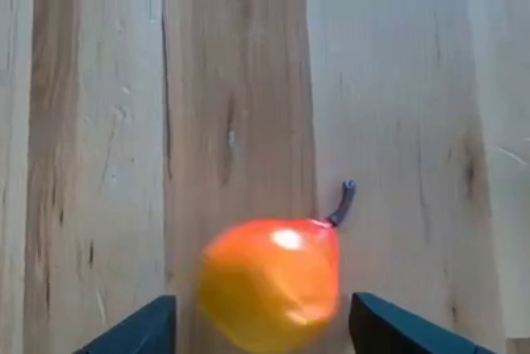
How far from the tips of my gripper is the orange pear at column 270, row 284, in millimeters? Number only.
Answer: 18
